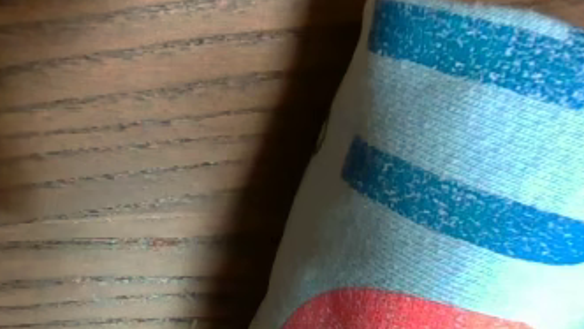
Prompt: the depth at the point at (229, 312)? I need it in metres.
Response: Roughly 0.134 m.

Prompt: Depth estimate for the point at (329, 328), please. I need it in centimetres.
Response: Its depth is about 9.7 cm.

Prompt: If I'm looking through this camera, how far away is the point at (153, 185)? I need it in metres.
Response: 0.113 m or so.

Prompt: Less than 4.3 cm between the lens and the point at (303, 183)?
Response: No.

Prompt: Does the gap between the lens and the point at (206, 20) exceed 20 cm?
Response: No.

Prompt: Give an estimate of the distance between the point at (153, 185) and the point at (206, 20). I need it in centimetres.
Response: Straight line: 3.4 cm.

